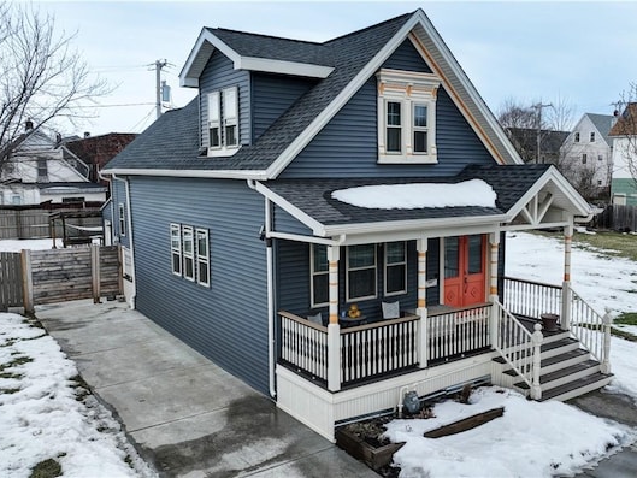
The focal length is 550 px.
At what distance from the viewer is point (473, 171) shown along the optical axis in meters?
11.7

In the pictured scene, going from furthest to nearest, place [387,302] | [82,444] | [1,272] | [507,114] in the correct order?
[507,114], [1,272], [387,302], [82,444]

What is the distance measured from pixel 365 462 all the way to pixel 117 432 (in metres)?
3.77

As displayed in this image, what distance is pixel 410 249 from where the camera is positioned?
1127cm

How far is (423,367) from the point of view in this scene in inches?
366

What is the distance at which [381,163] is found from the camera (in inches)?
421

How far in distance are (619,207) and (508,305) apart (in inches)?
972

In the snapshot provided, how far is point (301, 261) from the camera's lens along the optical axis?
9.78 meters

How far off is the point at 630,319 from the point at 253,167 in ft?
37.9

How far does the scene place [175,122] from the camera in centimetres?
1691

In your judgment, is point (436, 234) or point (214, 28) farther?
point (214, 28)

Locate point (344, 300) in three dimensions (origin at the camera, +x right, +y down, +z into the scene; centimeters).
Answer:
(51, 117, 1055)

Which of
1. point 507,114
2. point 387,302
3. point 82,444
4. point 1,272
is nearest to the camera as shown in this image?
point 82,444

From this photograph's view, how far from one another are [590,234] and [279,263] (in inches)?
1181

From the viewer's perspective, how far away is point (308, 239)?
8340 millimetres

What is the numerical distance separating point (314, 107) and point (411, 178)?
8.19 ft

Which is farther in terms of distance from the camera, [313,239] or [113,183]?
[113,183]

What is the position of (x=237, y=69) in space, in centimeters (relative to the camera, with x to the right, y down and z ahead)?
(-146, -308, 1005)

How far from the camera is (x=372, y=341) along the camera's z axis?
9281 millimetres

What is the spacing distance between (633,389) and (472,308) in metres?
3.41

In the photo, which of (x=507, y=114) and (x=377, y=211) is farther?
(x=507, y=114)

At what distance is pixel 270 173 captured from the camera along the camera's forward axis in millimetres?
9024

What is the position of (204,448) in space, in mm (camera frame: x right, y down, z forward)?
(-1635, 2997, 7938)
